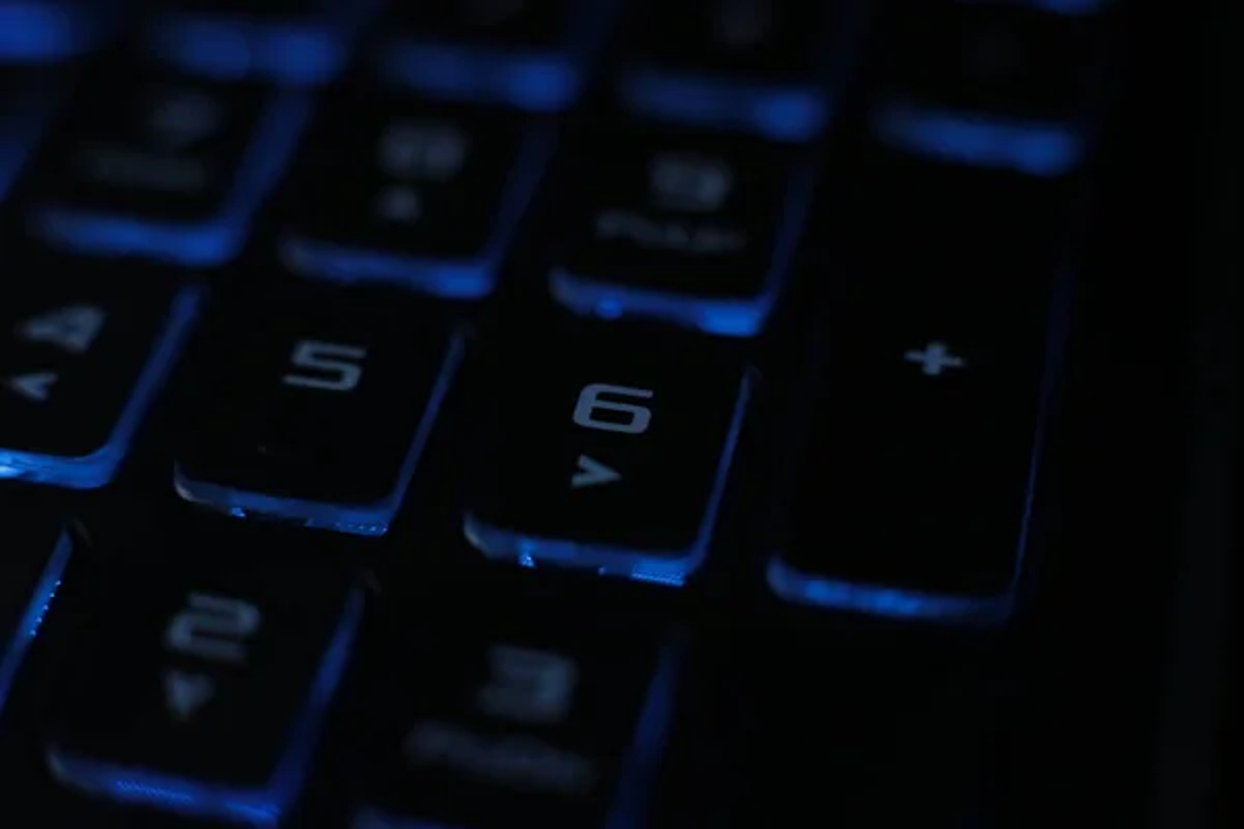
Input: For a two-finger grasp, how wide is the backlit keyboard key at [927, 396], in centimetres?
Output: 1.5 cm or so.
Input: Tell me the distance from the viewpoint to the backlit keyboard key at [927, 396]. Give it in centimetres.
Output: It's about 16.0 cm away.
